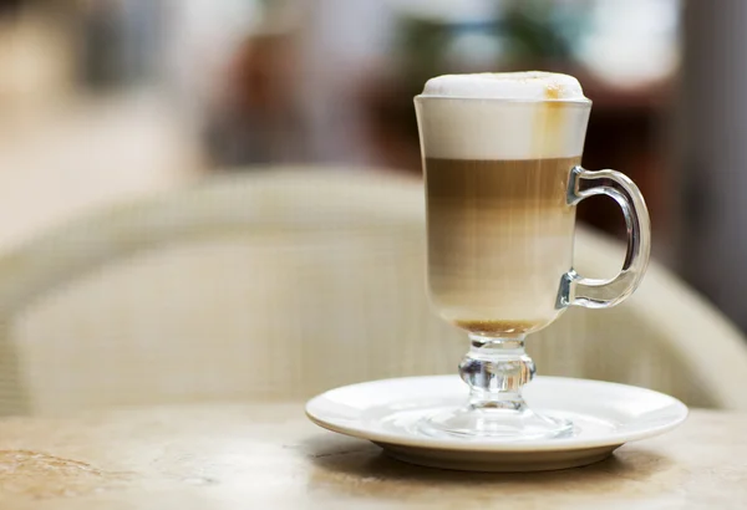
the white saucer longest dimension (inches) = 6.4
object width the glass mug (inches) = 3.7
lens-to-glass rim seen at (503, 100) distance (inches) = 33.5
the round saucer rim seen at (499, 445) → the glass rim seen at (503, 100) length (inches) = 5.8
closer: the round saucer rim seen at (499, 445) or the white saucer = round saucer rim
